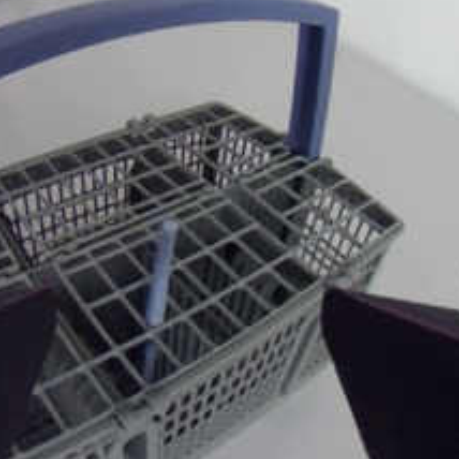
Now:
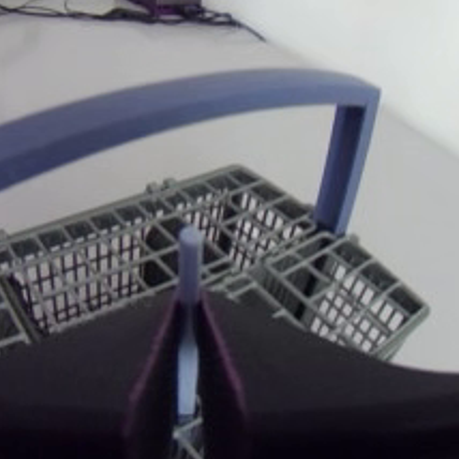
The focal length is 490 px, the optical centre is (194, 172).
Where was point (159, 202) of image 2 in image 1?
[141, 136]
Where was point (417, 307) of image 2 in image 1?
[390, 222]
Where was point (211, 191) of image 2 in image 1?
[191, 126]
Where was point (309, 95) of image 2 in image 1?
[268, 11]
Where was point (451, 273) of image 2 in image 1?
[440, 214]
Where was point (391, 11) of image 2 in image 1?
out of view
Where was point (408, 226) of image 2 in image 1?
[396, 170]
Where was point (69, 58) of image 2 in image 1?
hidden
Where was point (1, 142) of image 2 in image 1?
out of view
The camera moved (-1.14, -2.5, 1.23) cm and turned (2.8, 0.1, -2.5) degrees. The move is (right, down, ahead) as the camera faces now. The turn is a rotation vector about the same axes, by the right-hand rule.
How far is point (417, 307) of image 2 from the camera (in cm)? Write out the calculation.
Match in image 1: (390, 222)
Lens distortion: too large to triangulate
Depth by eye: about 21.1 cm
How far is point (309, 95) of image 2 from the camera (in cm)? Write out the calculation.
Match in image 1: (268, 11)
Lens distortion: too large to triangulate
Depth by eye: about 17.7 cm
